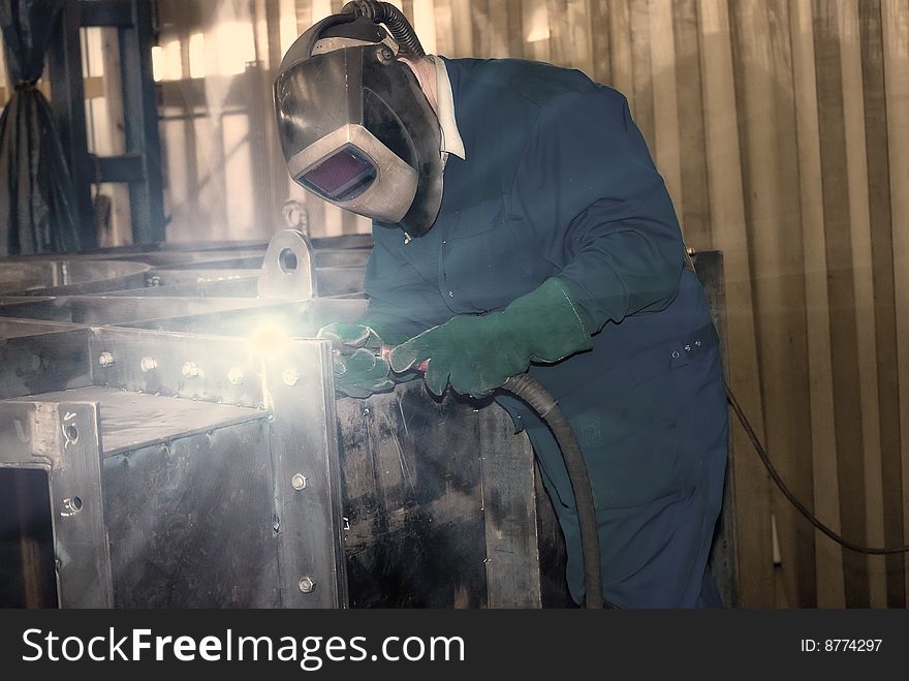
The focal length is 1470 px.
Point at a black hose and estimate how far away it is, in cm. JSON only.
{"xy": [574, 474], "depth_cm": 209.7}
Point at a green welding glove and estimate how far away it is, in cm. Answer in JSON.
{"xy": [497, 342], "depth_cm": 198.3}
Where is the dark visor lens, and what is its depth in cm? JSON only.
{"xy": [341, 176], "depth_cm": 209.8}
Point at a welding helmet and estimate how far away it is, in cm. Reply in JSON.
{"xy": [361, 120], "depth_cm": 203.0}
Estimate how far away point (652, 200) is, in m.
2.12
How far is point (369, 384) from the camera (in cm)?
200.6
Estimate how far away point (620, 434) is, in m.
2.26
